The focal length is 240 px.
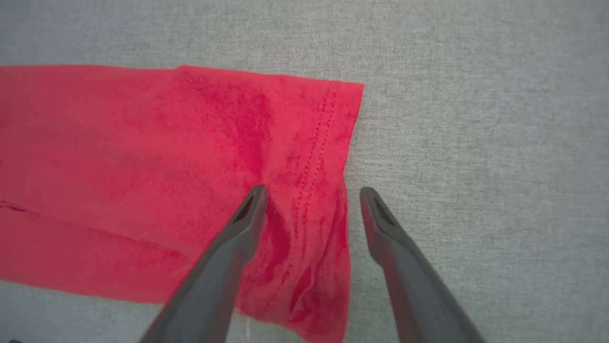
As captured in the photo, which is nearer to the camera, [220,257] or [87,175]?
[220,257]

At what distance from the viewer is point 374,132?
121 millimetres

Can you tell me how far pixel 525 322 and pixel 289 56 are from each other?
180 millimetres

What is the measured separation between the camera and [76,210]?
13.3 cm

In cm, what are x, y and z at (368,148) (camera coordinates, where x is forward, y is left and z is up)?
(12.0, -3.4, 1.1)

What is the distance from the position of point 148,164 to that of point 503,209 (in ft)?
0.605

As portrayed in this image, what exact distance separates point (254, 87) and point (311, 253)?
0.291 ft

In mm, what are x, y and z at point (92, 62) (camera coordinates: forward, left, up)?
(146, 137, 69)

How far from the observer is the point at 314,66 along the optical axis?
0.129 meters

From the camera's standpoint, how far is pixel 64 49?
0.153 metres

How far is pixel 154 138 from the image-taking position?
0.129 meters

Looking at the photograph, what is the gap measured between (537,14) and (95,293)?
296 millimetres

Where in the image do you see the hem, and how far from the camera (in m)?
(333, 143), 0.116 m

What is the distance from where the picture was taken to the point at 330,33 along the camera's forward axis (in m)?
0.131

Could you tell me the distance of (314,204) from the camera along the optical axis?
115 mm

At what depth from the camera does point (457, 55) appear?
4.76 inches

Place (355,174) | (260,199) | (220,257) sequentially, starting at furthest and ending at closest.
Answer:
1. (355,174)
2. (260,199)
3. (220,257)

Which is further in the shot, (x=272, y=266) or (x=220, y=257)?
(x=272, y=266)
